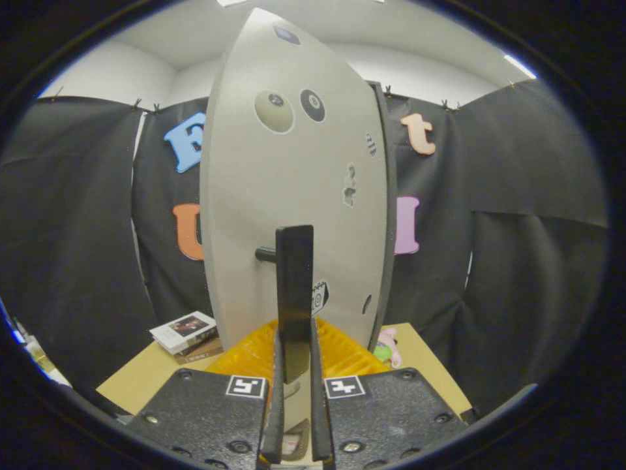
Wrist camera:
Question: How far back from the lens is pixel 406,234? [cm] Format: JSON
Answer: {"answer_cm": 99.1}

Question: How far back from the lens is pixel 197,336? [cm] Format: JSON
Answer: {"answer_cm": 60.6}

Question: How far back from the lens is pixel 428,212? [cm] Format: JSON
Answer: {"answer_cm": 98.6}

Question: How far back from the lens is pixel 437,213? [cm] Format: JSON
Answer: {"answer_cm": 98.9}

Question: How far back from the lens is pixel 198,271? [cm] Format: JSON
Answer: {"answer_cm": 91.9}

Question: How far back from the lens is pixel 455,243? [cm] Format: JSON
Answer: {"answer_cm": 100.0}

